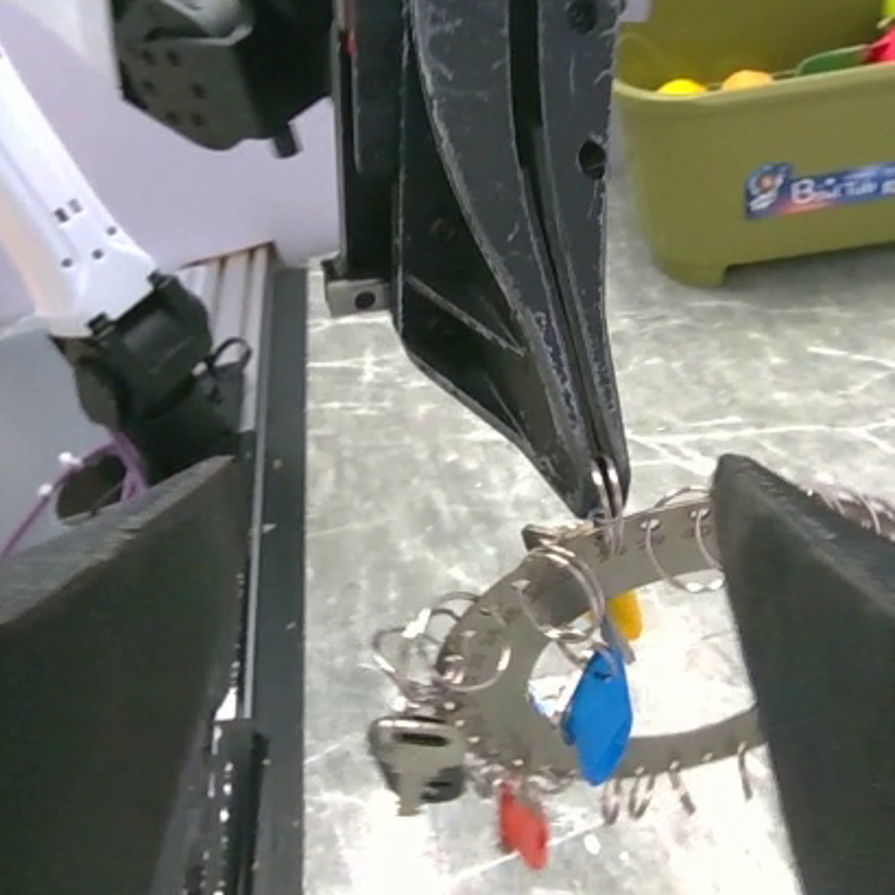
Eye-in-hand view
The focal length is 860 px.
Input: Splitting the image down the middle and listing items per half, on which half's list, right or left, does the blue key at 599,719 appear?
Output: Right
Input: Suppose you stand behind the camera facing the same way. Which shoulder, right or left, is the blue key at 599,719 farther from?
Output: Left
